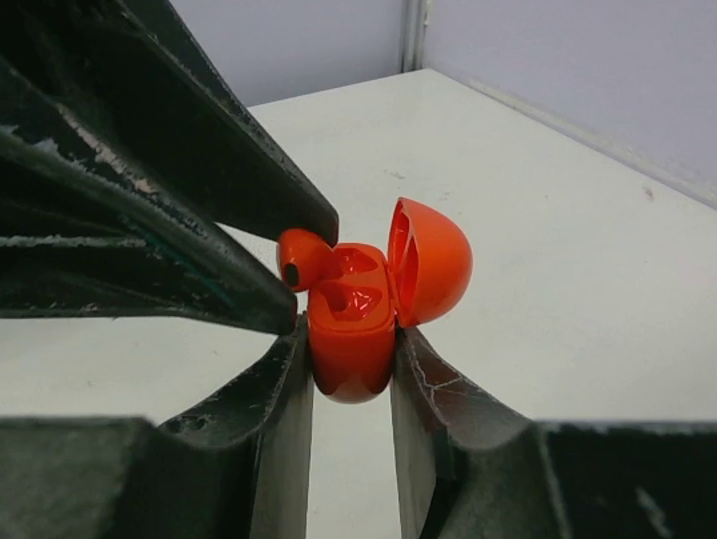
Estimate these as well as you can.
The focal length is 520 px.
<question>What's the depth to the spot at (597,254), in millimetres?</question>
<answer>510 millimetres</answer>
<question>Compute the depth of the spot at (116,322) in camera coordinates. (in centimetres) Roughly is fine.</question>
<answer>42 centimetres</answer>
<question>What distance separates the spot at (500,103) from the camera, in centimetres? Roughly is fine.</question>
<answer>78 centimetres</answer>
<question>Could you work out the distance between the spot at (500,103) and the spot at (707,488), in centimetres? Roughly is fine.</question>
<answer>82 centimetres</answer>
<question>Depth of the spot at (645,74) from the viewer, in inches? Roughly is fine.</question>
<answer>23 inches</answer>
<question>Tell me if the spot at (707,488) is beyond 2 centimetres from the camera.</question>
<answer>Yes</answer>
